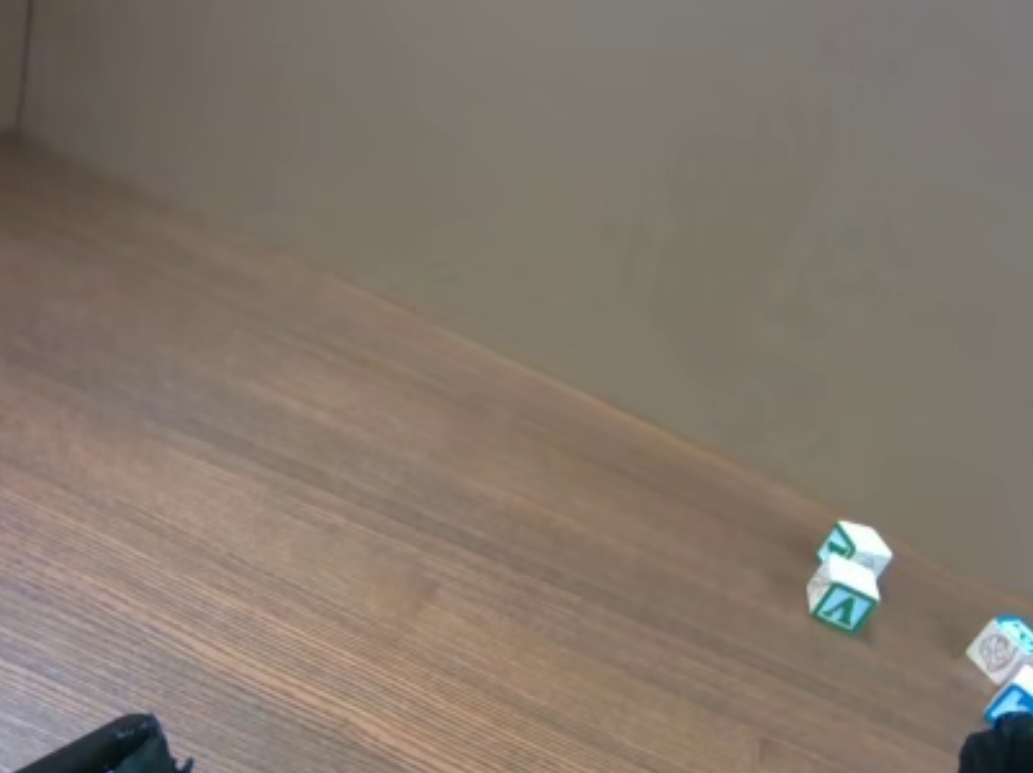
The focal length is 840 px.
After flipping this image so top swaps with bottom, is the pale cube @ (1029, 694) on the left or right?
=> right
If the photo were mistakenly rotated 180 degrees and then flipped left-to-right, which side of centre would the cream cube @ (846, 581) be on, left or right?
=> right
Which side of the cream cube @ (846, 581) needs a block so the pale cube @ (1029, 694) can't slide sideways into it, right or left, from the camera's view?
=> right
